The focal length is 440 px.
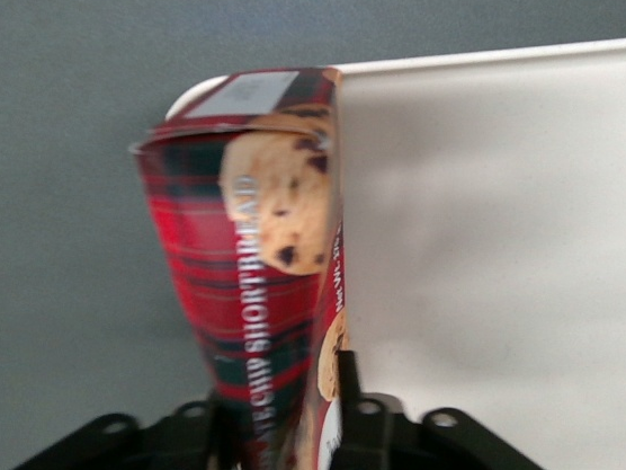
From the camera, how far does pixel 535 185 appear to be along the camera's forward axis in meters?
0.17

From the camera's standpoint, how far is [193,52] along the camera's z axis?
0.17m

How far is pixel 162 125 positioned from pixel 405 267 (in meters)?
0.13

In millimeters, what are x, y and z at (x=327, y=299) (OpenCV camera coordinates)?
(4, 19, 133)

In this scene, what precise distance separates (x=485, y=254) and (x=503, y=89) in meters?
0.07

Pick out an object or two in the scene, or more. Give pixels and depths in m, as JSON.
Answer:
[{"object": "box", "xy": [261, 278], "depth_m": 0.096}]

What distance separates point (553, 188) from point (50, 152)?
21.1cm

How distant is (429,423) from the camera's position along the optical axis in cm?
10.7

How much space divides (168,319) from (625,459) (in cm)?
24.3

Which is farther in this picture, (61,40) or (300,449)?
(61,40)

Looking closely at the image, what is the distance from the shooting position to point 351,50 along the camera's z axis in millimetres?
164

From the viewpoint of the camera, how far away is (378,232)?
7.31 inches

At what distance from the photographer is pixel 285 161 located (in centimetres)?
8.8

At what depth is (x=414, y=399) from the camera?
0.22 m

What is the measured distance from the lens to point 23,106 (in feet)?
0.59

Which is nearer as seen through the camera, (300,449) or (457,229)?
(300,449)

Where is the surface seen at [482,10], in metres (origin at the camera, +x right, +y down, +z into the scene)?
(0.061, -0.081, 0.154)
